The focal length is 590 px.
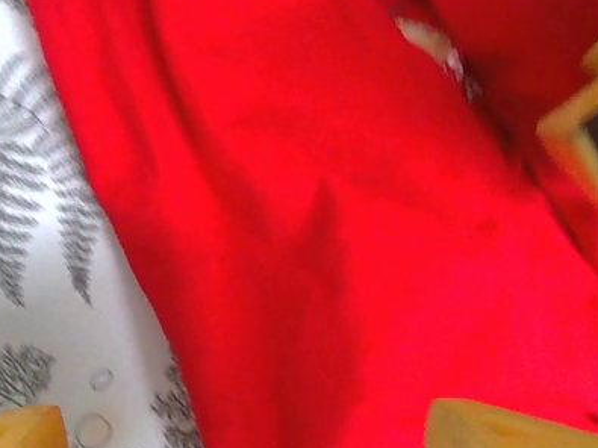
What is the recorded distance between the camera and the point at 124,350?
0.160 meters

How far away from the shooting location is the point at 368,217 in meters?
0.160

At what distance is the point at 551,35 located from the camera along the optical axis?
208 mm

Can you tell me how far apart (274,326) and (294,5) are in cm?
10.1

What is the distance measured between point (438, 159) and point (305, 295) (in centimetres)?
6.4

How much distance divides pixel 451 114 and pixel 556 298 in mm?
65

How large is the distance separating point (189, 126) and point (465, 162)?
8.6 cm

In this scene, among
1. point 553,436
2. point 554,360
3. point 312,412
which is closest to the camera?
point 553,436

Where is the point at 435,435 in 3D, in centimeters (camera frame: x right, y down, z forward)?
(2.1, 3.2, 9.3)

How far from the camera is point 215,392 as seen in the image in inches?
6.06

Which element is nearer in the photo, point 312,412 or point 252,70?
point 312,412

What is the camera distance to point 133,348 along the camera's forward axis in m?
0.161

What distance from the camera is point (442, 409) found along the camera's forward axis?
93 mm

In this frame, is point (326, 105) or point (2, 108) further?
point (326, 105)

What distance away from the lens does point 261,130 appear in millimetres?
171

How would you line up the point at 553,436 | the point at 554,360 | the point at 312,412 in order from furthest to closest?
the point at 554,360, the point at 312,412, the point at 553,436

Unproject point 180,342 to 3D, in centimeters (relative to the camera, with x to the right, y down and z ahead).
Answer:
(-3.2, 3.2, 15.6)

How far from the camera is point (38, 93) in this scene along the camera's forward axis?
0.165m

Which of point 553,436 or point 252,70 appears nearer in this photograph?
point 553,436

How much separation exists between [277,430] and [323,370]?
0.064ft

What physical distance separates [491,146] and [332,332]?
0.088 meters

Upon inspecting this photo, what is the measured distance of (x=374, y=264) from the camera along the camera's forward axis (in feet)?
0.513

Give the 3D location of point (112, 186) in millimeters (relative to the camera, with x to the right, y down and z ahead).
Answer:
(-52, -10, 160)
